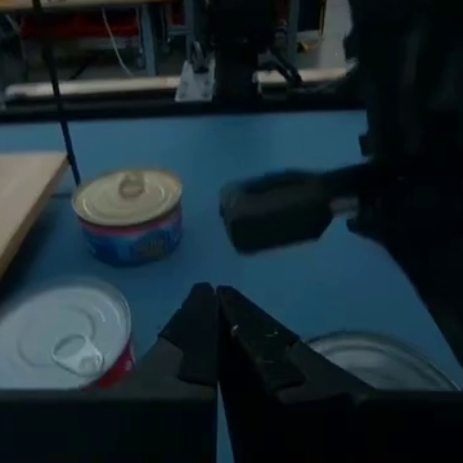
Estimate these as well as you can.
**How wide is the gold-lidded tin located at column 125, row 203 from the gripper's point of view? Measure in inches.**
3 in.

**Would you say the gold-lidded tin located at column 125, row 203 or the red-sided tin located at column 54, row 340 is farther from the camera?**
The gold-lidded tin.

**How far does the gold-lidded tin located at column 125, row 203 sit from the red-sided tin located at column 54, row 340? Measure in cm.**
12 cm.

